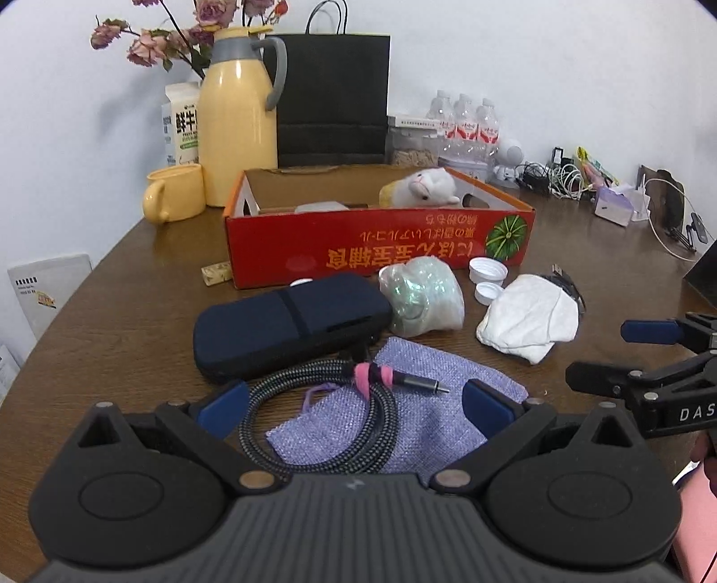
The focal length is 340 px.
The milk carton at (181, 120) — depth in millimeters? 487
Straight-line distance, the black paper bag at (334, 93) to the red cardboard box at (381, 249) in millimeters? 453
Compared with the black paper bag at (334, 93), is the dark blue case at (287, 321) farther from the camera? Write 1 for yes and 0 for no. 0
